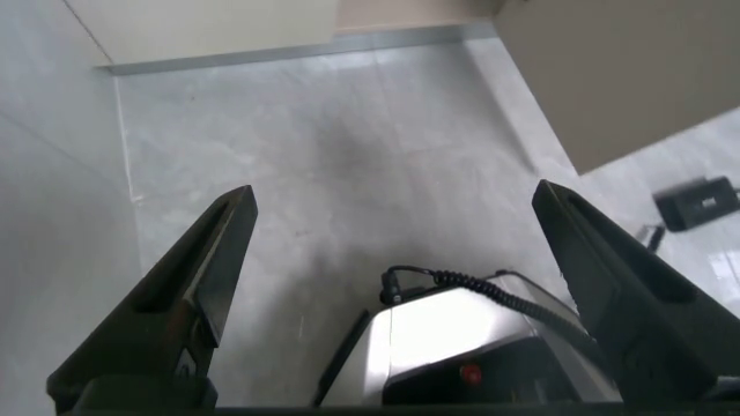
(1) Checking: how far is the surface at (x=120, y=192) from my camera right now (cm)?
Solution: Somewhere near 65.7 centimeters.
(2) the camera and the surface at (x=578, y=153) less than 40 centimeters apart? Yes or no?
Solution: No.
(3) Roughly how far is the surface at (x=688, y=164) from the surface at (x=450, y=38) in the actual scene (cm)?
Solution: My estimate is 70.8 centimeters.
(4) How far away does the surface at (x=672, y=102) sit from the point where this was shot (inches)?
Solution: 22.1 inches, roughly.
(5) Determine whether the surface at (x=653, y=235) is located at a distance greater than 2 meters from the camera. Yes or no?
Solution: No.
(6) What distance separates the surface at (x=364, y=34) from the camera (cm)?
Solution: 74.1 centimeters or so.
